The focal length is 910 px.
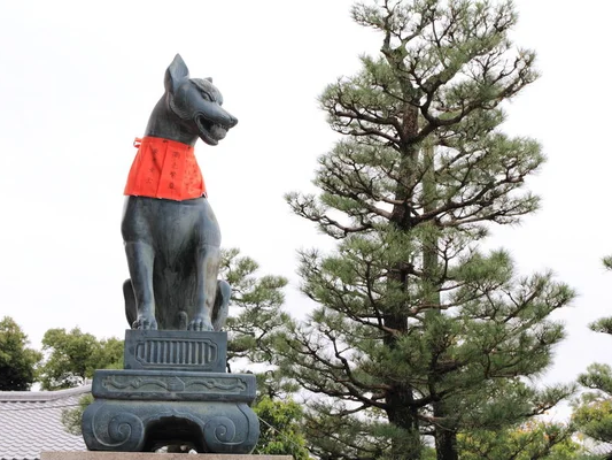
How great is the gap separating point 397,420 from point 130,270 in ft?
24.5

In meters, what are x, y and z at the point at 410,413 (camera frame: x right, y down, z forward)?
(1.30, 2.27, 11.28)

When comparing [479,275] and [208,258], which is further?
[479,275]

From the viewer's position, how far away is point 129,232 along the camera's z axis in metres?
4.45

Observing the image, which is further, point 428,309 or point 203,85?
point 428,309

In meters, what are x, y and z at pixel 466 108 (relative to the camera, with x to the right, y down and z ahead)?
(2.04, -1.54, 11.57)

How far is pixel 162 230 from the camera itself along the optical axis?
4.49 m

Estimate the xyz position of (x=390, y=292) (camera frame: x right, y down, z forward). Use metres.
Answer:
(1.03, 0.76, 11.04)

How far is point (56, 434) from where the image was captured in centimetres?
1575

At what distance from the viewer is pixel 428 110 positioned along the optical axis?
40.9 feet

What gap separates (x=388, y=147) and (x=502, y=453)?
4.20 meters

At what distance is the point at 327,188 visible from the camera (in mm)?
11907

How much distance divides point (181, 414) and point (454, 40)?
8458 millimetres

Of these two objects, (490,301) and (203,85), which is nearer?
(203,85)

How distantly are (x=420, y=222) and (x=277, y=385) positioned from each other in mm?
3378

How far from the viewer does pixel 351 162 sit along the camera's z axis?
1181 cm

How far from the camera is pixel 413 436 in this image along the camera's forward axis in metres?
10.6

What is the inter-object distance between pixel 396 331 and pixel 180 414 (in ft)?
24.7

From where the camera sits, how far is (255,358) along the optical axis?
1412cm

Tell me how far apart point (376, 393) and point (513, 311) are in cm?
206

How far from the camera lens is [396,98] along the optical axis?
11557 mm
